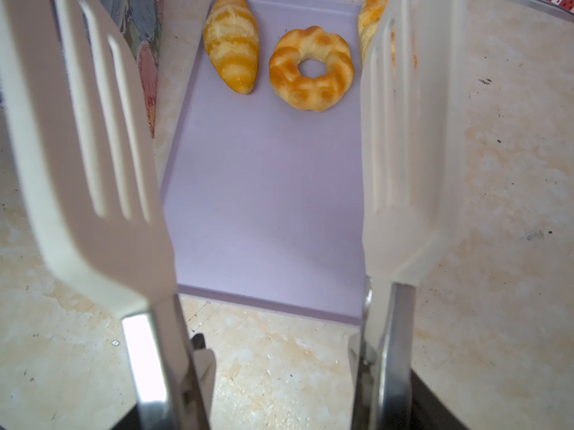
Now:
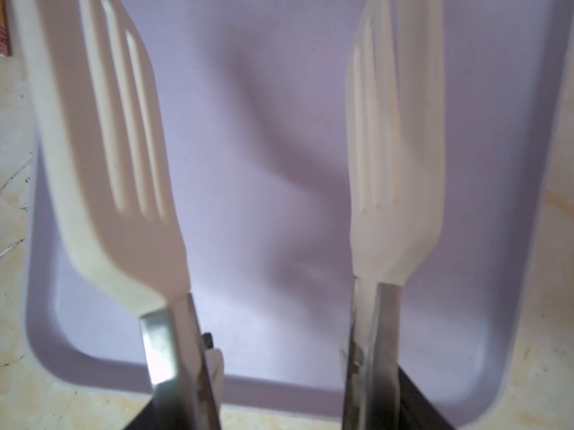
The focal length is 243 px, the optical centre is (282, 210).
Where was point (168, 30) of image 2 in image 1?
[223, 128]
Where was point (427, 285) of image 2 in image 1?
[348, 246]
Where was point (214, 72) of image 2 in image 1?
[242, 145]
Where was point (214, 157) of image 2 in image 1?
[240, 181]
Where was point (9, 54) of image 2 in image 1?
[153, 138]
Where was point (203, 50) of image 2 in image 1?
[237, 136]
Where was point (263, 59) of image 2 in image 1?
[264, 139]
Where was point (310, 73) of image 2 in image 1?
[285, 145]
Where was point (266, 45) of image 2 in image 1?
[266, 134]
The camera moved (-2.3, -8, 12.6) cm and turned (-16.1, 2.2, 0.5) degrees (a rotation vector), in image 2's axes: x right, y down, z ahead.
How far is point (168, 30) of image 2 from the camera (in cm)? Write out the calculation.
In image 1: (223, 128)
Lens distortion: small, but non-square pixels can throw off triangulation
Depth ≈ 12.9 cm
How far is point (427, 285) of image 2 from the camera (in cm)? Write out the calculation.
In image 1: (348, 246)
Lens distortion: small
Without the rotation = (348, 246) rotated by (16.1, -2.2, -0.5) degrees = (338, 177)
Disparity in y = 177 − 285 = -108 px
Pixels from centre = 177 − 210 = -33 px
Depth = (focal length × move down − pixels from centre × move ahead) ÷ disparity = (243 × (-8) − (-33) × 12.6) ÷ (-108) = (-1944 − (-415.8)) ÷ (-108) = -1528.2 ÷ (-108) = 14.2 cm
